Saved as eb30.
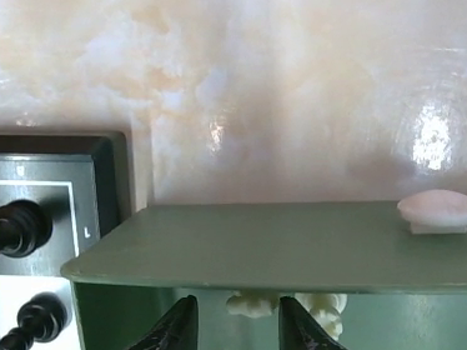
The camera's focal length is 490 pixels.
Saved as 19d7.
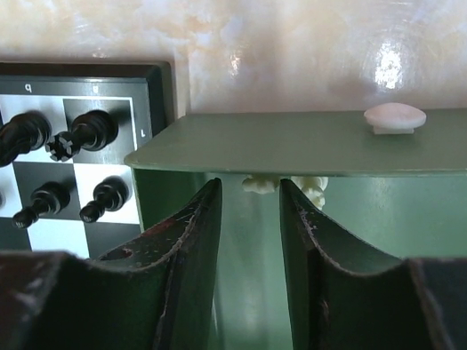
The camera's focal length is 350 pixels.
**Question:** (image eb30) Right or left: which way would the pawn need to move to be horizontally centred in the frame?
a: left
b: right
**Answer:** b

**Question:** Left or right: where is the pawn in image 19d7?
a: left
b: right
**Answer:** a

